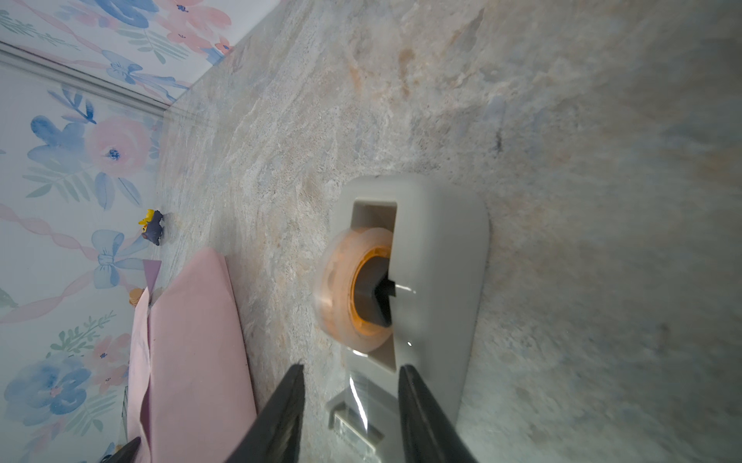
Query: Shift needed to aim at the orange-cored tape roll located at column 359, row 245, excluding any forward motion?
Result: 1 mm right / 37 mm up
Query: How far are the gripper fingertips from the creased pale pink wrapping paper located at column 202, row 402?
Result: 196 mm
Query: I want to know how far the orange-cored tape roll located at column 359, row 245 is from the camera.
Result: 105 mm
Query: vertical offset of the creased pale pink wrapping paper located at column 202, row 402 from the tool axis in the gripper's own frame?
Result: 129 mm down
